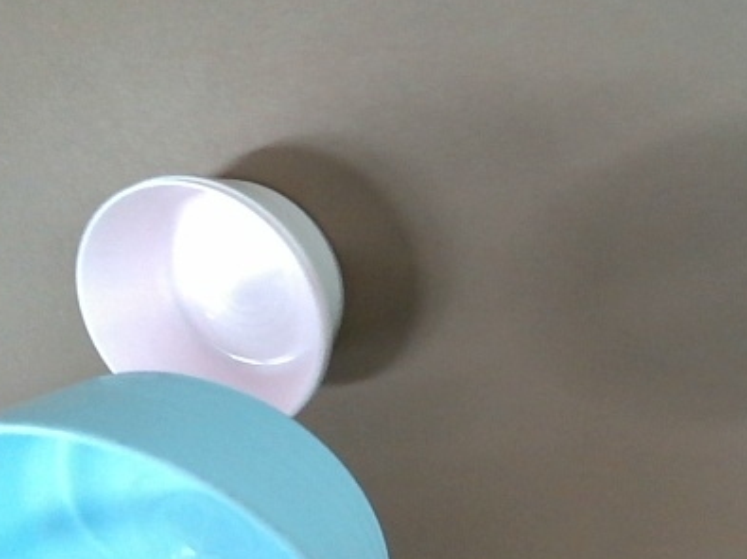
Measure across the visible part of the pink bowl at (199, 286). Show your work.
Physical size ≈ 11.3 cm
Edges: (77, 251), (340, 315)
Size in the image = √((340 − 77)² + (315 − 251)²) = 271 px
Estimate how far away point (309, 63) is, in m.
0.31
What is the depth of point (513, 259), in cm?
32.2
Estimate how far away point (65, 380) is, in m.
0.42
